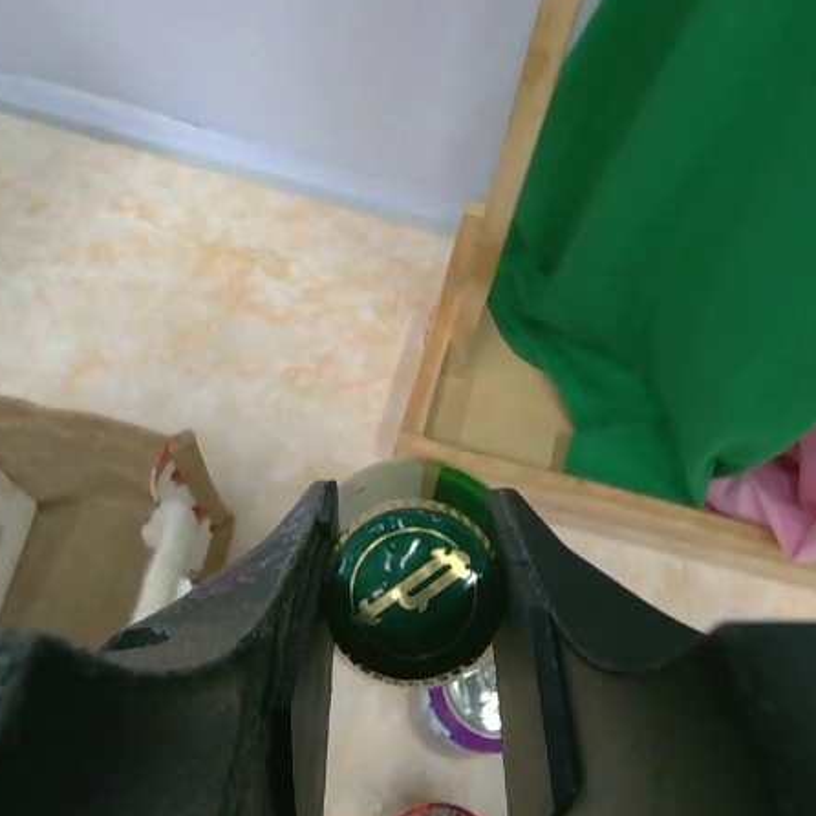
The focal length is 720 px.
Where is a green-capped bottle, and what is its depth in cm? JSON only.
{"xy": [430, 511], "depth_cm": 11.5}
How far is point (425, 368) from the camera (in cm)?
50.4
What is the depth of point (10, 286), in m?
0.548
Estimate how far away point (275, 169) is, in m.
0.644
